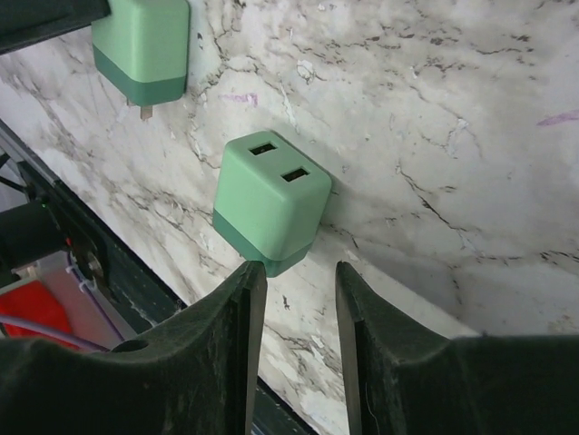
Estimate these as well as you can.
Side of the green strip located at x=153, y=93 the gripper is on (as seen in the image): right
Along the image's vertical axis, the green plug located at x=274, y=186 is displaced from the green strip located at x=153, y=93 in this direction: down.
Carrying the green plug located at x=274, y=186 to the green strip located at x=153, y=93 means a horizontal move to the left in the frame.
